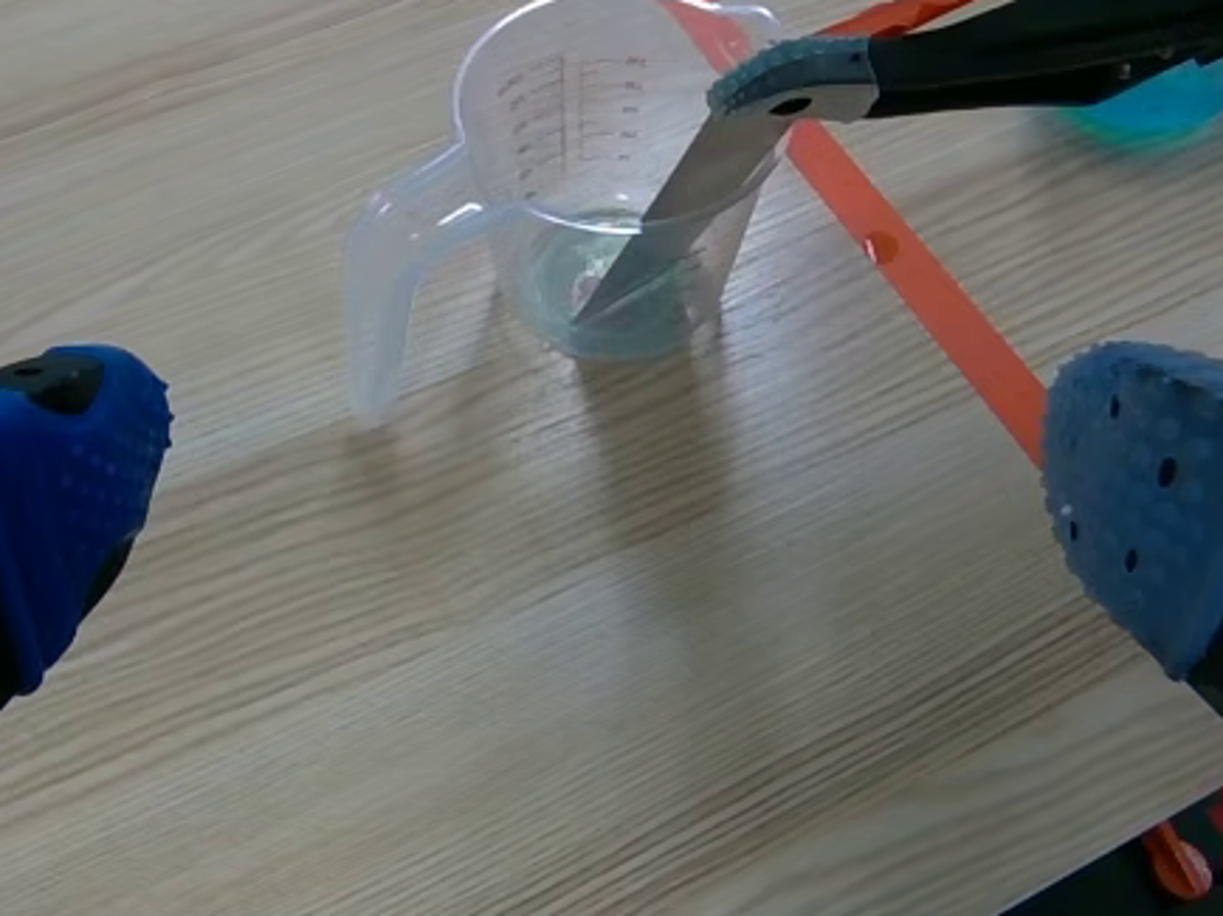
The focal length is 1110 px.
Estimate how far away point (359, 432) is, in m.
0.35
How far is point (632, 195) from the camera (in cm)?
39.0
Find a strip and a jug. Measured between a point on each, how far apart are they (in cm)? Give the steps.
Strip: pixel (1013, 393), depth ≈ 34.8 cm
Jug: pixel (581, 85), depth ≈ 35.1 cm
Gap across the image ≈ 16.7 cm
Depth gap = 35.1 - 34.8 = 0.3 cm
Distance = sqrt(gap across the image^2 + depth gap^2) = sqrt(16.7^2 + 0.3^2) = 16.7 cm
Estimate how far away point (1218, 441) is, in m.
0.09
